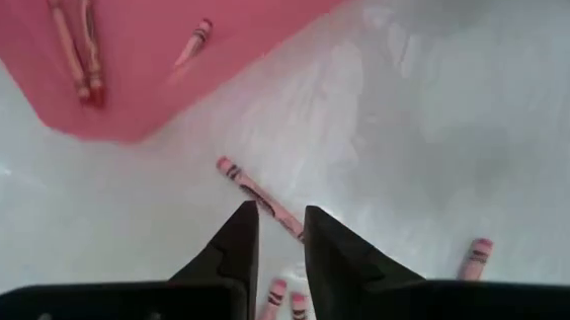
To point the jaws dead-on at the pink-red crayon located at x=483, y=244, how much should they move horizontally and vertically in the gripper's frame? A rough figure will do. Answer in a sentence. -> The in-plane displacement from the gripper axis to the pink-red crayon located at x=483, y=244 amounts to 16 centimetres to the right and 8 centimetres down.
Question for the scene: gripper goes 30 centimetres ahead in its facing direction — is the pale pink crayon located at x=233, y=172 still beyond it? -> no
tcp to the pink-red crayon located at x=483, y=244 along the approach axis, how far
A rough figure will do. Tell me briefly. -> Close to 11 centimetres.
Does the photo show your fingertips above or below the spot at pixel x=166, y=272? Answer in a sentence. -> In the photo, the fingertips are above the spot at pixel x=166, y=272.
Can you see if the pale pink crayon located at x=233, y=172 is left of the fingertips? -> yes
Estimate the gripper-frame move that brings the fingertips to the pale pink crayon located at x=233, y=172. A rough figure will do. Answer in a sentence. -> Go 2 centimetres to the left, 3 centimetres down and 12 centimetres forward.
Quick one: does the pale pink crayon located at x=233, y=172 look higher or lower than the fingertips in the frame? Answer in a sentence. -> The pale pink crayon located at x=233, y=172 is higher in the frame.
